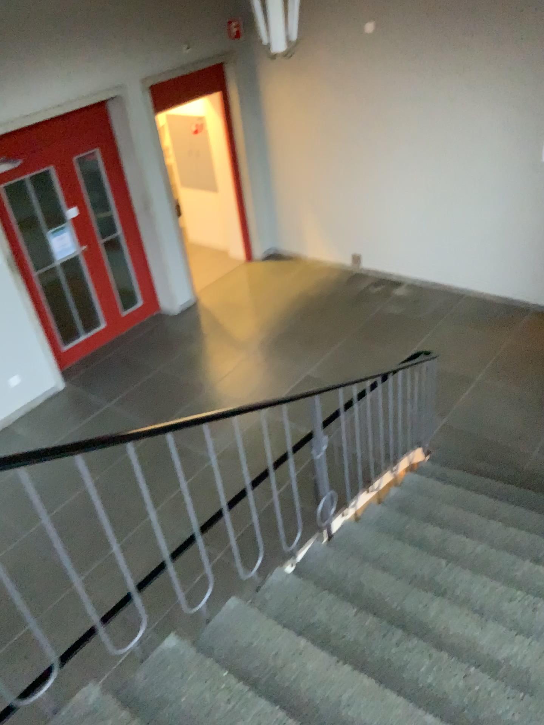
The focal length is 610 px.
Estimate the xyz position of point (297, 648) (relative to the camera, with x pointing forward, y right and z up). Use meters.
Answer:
(2.12, 0.09, -1.03)

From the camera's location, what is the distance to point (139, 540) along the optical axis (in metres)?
4.16

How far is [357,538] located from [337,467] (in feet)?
4.05

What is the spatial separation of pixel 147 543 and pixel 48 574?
2.15ft

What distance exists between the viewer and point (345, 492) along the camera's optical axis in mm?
4020

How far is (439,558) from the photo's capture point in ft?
9.91

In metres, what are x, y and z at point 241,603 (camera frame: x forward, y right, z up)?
(2.39, -0.12, -0.98)

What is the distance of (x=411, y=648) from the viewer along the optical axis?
7.46 feet

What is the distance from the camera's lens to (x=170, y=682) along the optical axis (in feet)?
6.30

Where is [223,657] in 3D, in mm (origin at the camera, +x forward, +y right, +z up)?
(2174, -168, -1082)

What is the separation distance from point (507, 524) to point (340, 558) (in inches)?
46.4

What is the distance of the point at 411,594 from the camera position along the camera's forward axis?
266 cm

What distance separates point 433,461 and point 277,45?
313 cm

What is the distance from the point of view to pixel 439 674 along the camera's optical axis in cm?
216

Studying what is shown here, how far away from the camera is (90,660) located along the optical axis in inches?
113

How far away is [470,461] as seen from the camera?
14.5 feet
